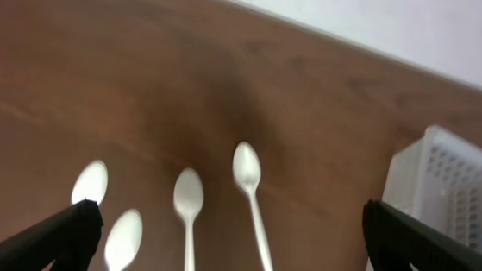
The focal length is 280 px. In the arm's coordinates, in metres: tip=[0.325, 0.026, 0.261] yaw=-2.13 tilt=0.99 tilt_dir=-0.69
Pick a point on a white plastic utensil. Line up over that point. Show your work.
White plastic utensil: pixel (247, 168)
Where the gripper would land: (180, 258)
Error right in the image ≈ 0.078 m
Error up in the image ≈ 0.110 m
Image right, in the arm's axes = (cos(yaw), sin(yaw)) = (cos(-2.13), sin(-2.13)) = (-0.531, -0.848)
Image up, in the arm's axes = (-sin(yaw), cos(yaw)) = (0.848, -0.531)
Move = error right × image right + error up × image up = 0.078 × (-0.531, -0.848) + 0.110 × (0.848, -0.531) = (0.052, -0.125) m
Goal = tip + move = (0.325, 0.026) + (0.052, -0.125) = (0.377, -0.099) m
Length of the move = √(0.052² + (-0.125)²) = 0.135 m
Lined up to begin with (within 0.02 m)? 0.135 ≥ 0.02, so no
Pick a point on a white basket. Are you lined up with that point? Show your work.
White basket: pixel (442, 166)
Where the gripper would land: (180, 258)
Error right in the image ≈ 0.359 m
Error up in the image ≈ 0.121 m
Image right, in the arm's axes = (cos(yaw), sin(yaw)) = (cos(-2.13), sin(-2.13)) = (-0.531, -0.848)
Image up, in the arm's axes = (-sin(yaw), cos(yaw)) = (0.848, -0.531)
Move = error right × image right + error up × image up = 0.359 × (-0.531, -0.848) + 0.121 × (0.848, -0.531) = (-0.088, -0.369) m
Goal = tip + move = (0.325, 0.026) + (-0.088, -0.369) = (0.237, -0.343) m
Length of the move = √((-0.088)² + (-0.369)²) = 0.379 m
Lined up (within 0.02 m)? 0.379 ≥ 0.02, so no
